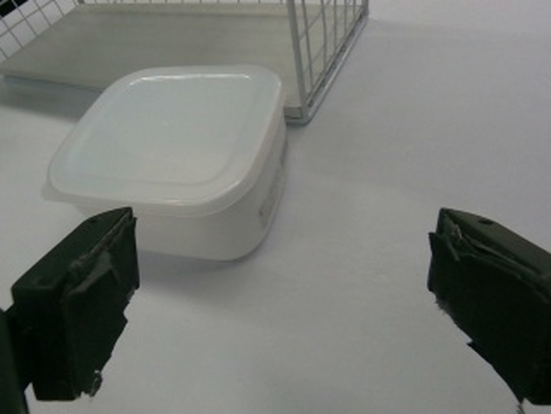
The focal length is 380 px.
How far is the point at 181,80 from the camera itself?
23.3 centimetres

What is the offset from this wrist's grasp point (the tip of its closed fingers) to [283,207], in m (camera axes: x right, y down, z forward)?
(0.003, -0.006, 0.129)

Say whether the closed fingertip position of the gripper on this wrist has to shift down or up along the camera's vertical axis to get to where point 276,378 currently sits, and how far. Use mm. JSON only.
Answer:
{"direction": "down", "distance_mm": 77}

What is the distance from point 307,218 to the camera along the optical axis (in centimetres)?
23.4

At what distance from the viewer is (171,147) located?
196mm

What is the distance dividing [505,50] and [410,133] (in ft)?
0.381

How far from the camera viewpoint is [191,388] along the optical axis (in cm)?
18.4

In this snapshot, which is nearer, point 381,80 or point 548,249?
point 548,249

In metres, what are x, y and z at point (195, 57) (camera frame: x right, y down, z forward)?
(-0.076, -0.140, 0.346)

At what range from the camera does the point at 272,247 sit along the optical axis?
8.84 inches

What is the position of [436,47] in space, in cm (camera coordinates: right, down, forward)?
(13.2, -13.2, 31.6)

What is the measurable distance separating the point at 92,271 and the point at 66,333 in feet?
0.042

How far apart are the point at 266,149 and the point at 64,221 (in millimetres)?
174

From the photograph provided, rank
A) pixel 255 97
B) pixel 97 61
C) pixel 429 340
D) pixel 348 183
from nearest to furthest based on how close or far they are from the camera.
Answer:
pixel 429 340
pixel 255 97
pixel 348 183
pixel 97 61

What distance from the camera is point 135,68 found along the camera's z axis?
1.163 ft

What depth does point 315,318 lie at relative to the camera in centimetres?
19.5

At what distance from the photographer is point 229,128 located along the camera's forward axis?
19.8 cm

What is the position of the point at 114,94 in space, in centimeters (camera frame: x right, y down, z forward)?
(-10.7, -7.5, 24.0)

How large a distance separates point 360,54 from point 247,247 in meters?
0.210

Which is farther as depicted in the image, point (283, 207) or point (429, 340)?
point (283, 207)

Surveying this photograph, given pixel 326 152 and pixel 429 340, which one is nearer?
pixel 429 340

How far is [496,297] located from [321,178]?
7.35 inches

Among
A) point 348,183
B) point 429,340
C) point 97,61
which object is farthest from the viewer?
point 97,61

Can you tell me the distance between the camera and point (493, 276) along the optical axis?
0.068 meters

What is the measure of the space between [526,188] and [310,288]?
136 mm

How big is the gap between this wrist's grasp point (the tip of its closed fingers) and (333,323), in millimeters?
99

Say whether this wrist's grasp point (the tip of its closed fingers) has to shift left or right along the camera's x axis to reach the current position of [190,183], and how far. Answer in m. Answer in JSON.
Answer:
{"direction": "left", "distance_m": 0.042}
